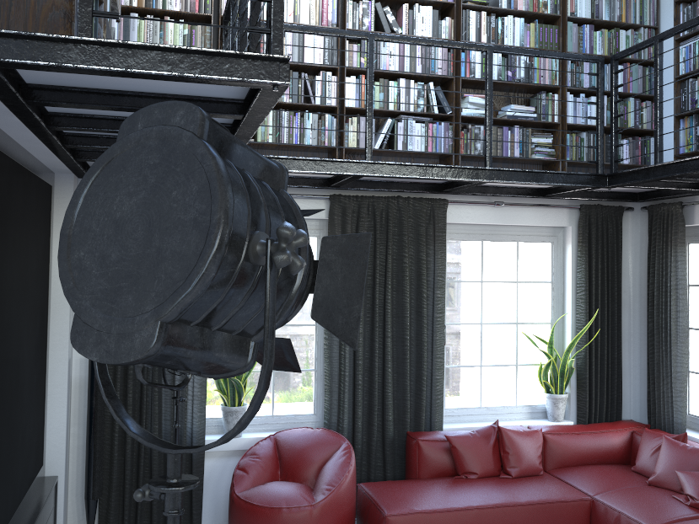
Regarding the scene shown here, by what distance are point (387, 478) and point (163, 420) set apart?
169cm

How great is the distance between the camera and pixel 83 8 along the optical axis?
222 centimetres

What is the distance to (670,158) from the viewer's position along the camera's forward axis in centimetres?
590

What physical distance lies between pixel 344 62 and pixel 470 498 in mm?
3132

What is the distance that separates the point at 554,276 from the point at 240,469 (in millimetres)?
2987

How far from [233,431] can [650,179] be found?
4221 millimetres

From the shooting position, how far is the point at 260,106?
2.69 meters

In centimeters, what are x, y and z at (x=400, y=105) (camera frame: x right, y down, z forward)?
(38, -116, 549)

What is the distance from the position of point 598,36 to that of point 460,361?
9.35ft

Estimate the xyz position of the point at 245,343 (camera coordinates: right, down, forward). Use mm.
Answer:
(-158, 123, 1149)

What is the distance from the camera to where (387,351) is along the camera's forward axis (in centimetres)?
560

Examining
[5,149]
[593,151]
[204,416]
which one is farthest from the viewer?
[593,151]

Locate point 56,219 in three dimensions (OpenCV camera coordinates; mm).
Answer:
(-1908, -280, 4938)

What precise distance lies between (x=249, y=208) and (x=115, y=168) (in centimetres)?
22

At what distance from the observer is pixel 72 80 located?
2.68 m

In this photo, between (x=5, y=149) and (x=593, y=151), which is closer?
(x=5, y=149)

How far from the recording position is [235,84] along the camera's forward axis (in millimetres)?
2364

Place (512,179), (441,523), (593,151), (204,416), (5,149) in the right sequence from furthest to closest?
(593,151) > (204,416) > (512,179) > (441,523) > (5,149)

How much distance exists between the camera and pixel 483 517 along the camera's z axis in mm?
4764

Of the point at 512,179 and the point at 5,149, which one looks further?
the point at 512,179

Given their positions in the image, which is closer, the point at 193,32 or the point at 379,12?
the point at 193,32

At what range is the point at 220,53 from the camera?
7.56 feet

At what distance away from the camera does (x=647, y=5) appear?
6.01 meters
